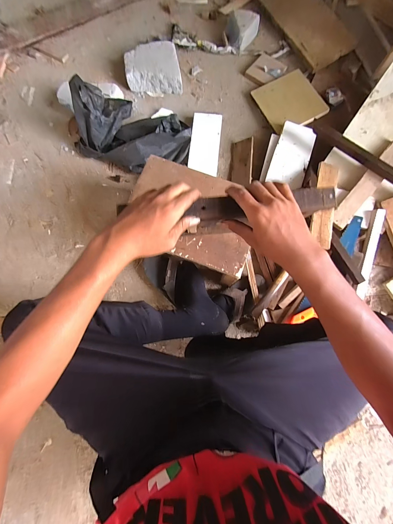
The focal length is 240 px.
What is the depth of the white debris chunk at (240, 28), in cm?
93.2
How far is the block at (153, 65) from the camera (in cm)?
89.8
